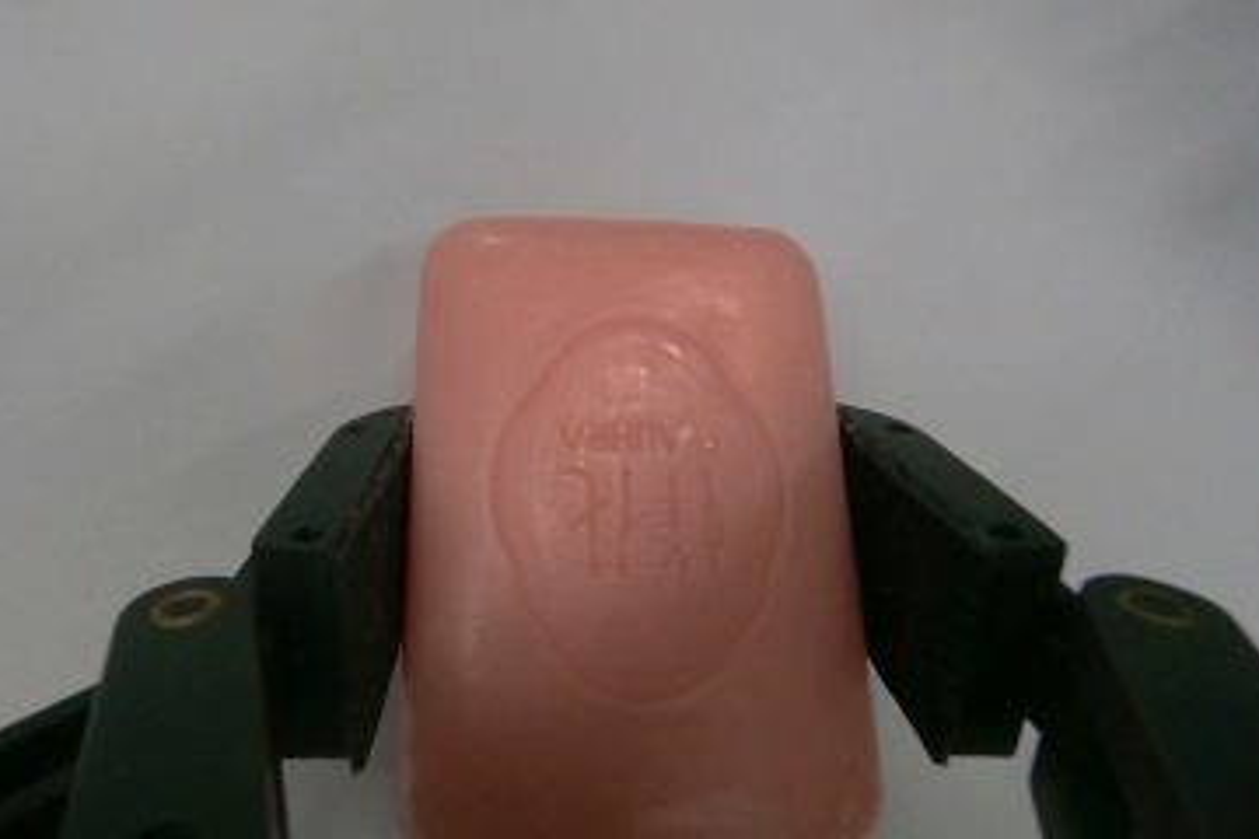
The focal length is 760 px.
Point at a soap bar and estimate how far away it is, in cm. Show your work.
Position in the image: (638, 655)
Opposite edges: (410, 529), (848, 529)
Apparent size = 848 − 410 = 438 px
True size ≈ 4.8 cm
Depth = focal length × true size / apparent size = 760 × 4.8 / 438 = 8.3 cm
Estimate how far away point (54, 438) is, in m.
0.113
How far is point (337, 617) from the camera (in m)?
0.068
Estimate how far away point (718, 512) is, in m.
0.081
